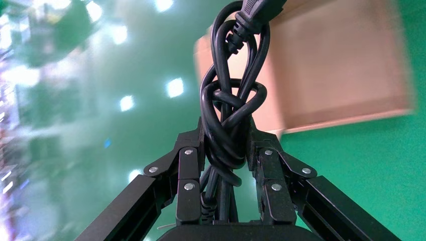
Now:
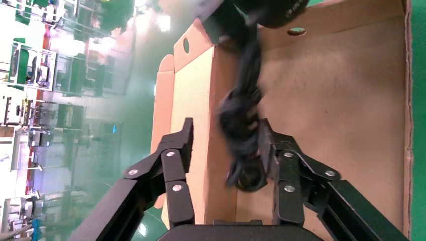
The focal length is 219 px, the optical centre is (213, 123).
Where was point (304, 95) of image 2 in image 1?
[326, 27]
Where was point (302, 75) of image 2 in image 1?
[321, 16]
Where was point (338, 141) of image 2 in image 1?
[354, 47]
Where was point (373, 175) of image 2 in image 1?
[378, 58]
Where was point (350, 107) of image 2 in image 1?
[357, 25]
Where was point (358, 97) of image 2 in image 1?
[361, 18]
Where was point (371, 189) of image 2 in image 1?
[379, 66]
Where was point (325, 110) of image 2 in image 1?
[341, 32]
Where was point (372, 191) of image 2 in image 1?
[380, 67]
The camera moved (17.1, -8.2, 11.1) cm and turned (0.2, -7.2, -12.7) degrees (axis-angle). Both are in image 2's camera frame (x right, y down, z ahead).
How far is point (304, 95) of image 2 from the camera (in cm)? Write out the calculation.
Same point in image 1: (326, 27)
Lens distortion: small
With the camera's turn undone = (326, 27) rotated by (-0.2, 7.2, 12.7) degrees = (384, 52)
Disparity in x = 384 - 304 = 80 px
Pixels from centre = 384 - 213 = 171 px
Depth = (focal length * move right - pixels from centre * move ahead) / disparity = (219 * 17.1 - 171 * 11.1) / 80 = (3744.9 - 1898.1) / 80 = 1846.8 / 80 = 23.1 cm
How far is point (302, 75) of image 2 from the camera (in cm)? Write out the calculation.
Same point in image 1: (321, 16)
Lens distortion: small
With the camera's turn undone = (321, 16) rotated by (-0.2, 7.2, 12.7) degrees = (381, 40)
Disparity in x = 381 - 302 = 79 px
Pixels from centre = 381 - 213 = 168 px
Depth = (focal length * move right - pixels from centre * move ahead) / disparity = (219 * 17.1 - 168 * 11.1) / 79 = (3744.9 - 1864.8) / 79 = 1880.1 / 79 = 23.8 cm
